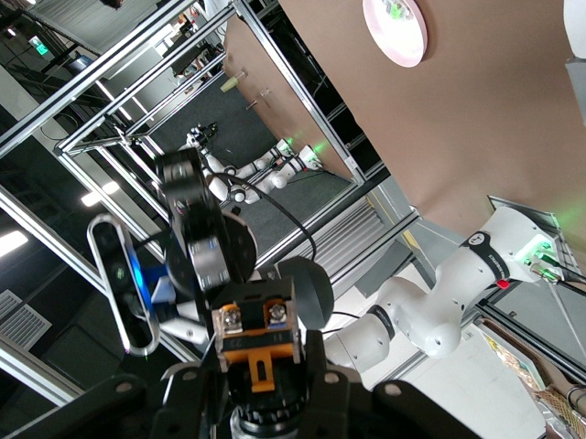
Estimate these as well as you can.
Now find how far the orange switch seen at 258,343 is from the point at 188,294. 14.3 cm.
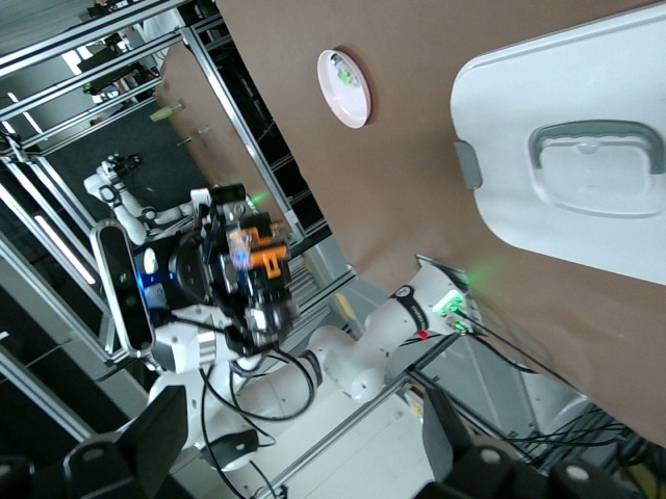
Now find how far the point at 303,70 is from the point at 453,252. 61.2 cm.
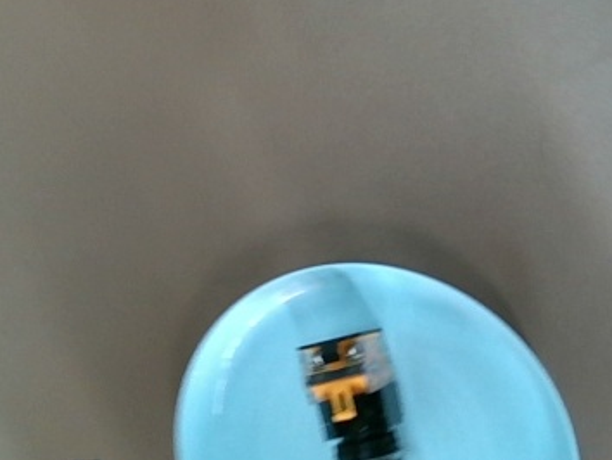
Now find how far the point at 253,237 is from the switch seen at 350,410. 9.5 cm.
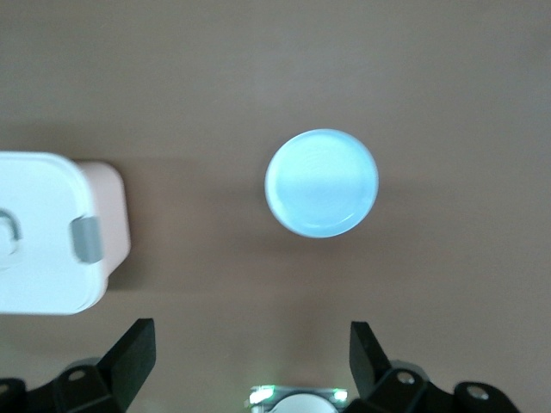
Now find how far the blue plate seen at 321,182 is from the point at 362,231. 11.5 cm.
